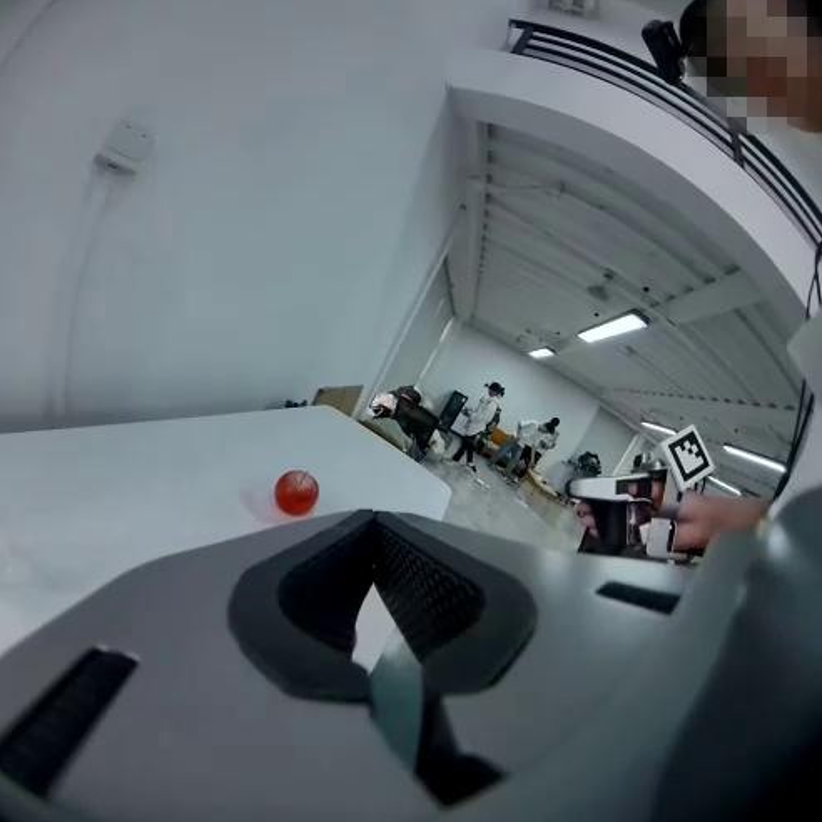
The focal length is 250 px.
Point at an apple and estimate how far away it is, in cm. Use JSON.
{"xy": [298, 493], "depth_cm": 40.4}
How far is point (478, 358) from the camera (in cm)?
514.8
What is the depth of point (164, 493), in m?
0.32
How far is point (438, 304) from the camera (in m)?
3.50
